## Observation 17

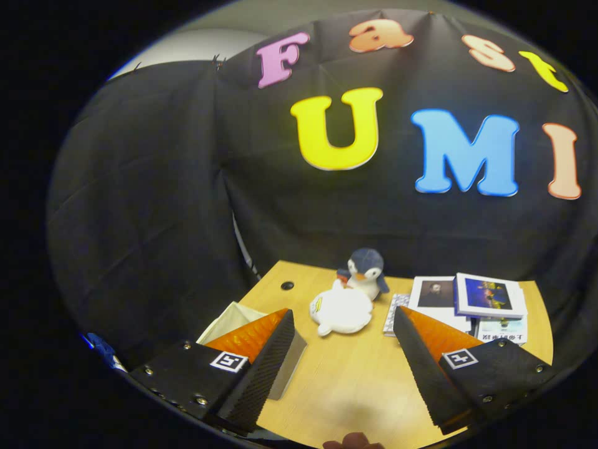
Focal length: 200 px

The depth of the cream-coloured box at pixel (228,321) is 49.7 centimeters.
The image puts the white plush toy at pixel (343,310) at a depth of 49.4 centimeters.
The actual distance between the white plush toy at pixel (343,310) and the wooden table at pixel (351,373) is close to 21.0 centimeters.
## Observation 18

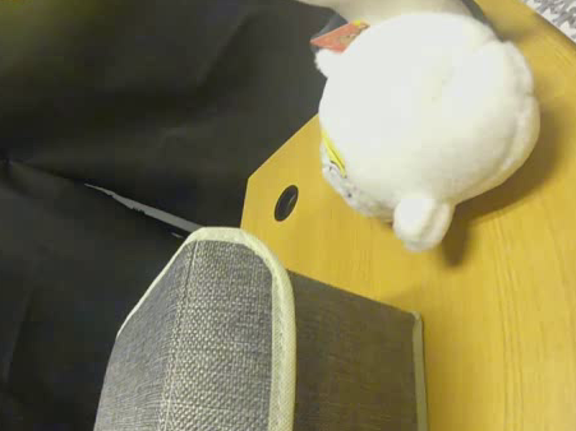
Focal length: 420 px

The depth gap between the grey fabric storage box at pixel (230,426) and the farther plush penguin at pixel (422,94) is 9.6 centimeters.
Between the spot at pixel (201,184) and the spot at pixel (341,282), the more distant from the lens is the spot at pixel (201,184).
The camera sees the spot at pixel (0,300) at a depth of 73.7 centimeters.
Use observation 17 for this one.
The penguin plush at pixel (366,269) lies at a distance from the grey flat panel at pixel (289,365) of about 37.0 centimeters.
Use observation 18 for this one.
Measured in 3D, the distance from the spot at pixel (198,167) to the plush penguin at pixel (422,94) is 69.0 centimeters.
